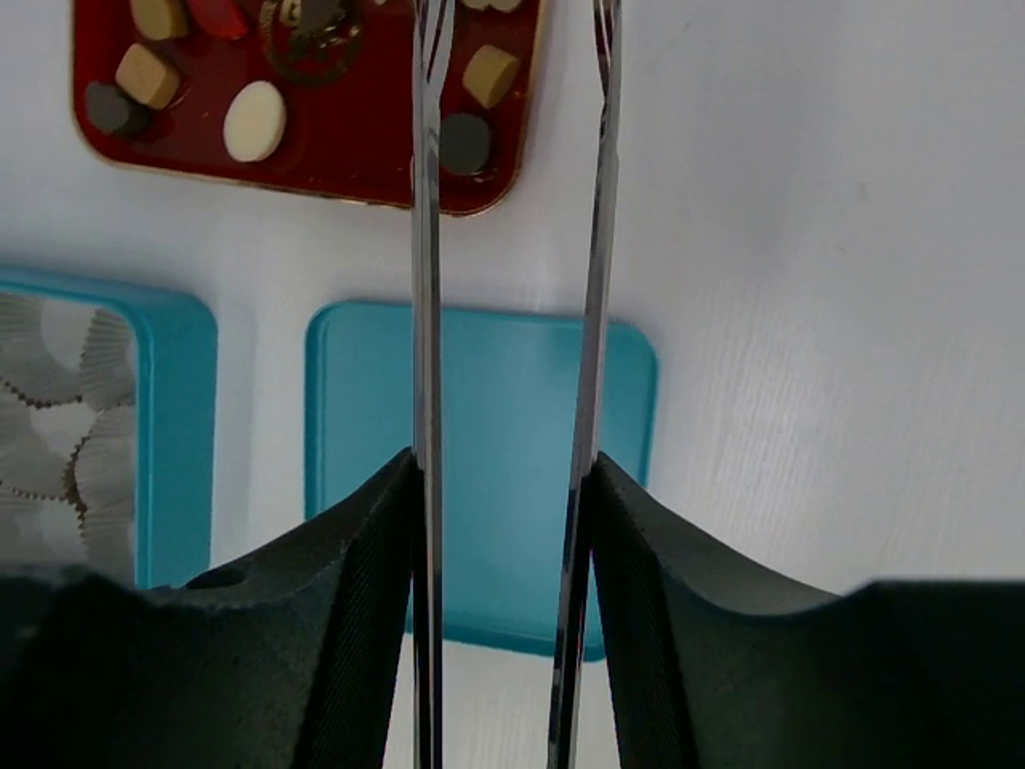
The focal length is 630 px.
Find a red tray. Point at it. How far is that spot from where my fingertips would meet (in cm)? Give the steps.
Where the fingertips would meet: pixel (503, 459), depth ≈ 14.9 cm
Red tray: pixel (346, 144), depth ≈ 31.8 cm
Forward = object depth − fingertip depth = 31.8 − 14.9 = 16.9 cm
Right of the fingertips ≈ -8.3 cm
Down from the fingertips ≈ -14.0 cm
Total distance = √(forward² + right² + down²) = √(16.9² + (-8.3)² + (-14.0)²) = 23.5 cm
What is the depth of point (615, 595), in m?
0.101
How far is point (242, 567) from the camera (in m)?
0.082
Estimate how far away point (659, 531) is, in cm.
9.6
